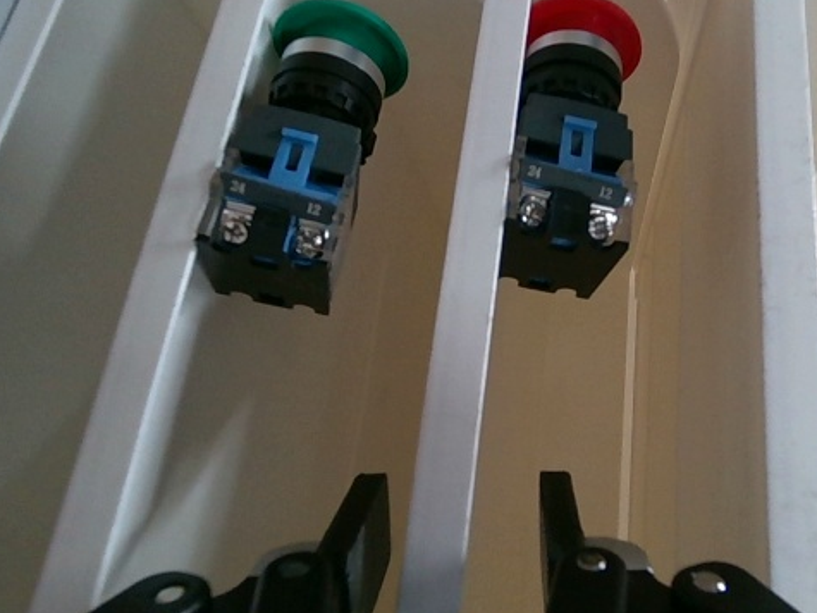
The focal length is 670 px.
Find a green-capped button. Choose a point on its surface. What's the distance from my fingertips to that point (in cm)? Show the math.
Where the fingertips would meet: pixel (465, 511), depth ≈ 16.4 cm
Green-capped button: pixel (327, 18), depth ≈ 17.3 cm
Forward = object depth − fingertip depth = 17.3 − 16.4 = 0.9 cm
Right of the fingertips ≈ -3.7 cm
Down from the fingertips ≈ -12.5 cm
Straight-line distance = √(forward² + right² + down²) = √(0.9² + (-3.7)² + (-12.5)²) = 13.1 cm
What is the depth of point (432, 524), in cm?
12.9
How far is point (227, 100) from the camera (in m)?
0.156
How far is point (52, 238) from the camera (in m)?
0.185
